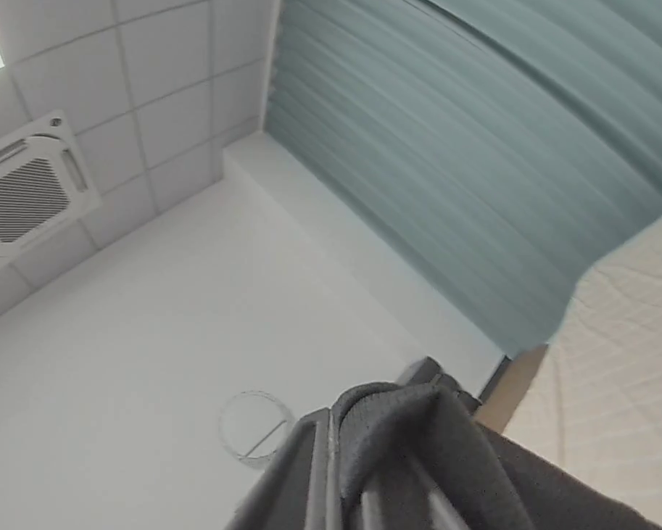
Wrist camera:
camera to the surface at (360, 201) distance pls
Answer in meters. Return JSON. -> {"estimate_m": 2.93}
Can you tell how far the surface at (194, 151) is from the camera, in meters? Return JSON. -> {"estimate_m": 2.87}
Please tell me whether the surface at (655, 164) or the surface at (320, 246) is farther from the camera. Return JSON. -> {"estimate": "surface at (320, 246)"}
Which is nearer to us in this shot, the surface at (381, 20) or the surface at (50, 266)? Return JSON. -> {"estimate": "surface at (381, 20)"}
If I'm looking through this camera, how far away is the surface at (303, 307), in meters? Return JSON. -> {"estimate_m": 2.97}
